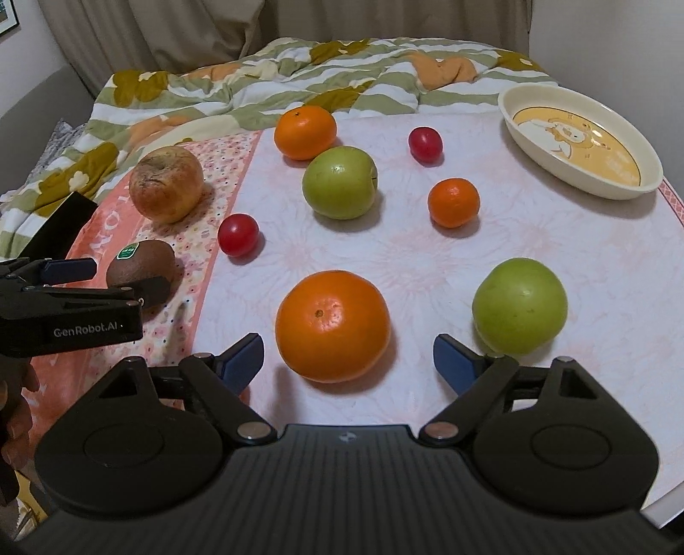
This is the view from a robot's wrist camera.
Input: If I'm looking through this camera, how far away is the surface at (219, 398) in inches? A rough figure will do. Format: JSON
Output: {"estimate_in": 3}
Input: Work out how far the surface at (440, 404) is from the camera's viewpoint. In inches, please. A rough figure will do. Format: JSON
Output: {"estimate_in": 6}
Input: Tell me the distance between the camera and the surface at (194, 108). In inches, please. A rough figure will do. Format: JSON
Output: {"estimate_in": 31}
